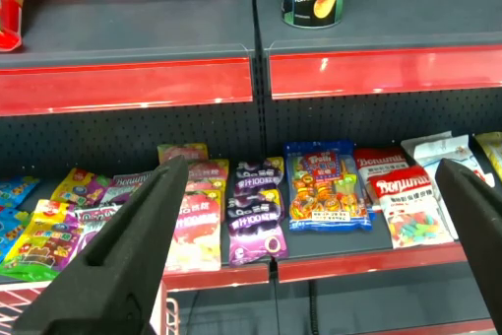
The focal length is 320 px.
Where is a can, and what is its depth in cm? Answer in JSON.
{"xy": [311, 18], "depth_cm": 32.2}
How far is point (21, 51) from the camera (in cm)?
30.0
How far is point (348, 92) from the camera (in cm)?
31.1
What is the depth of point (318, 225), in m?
0.624
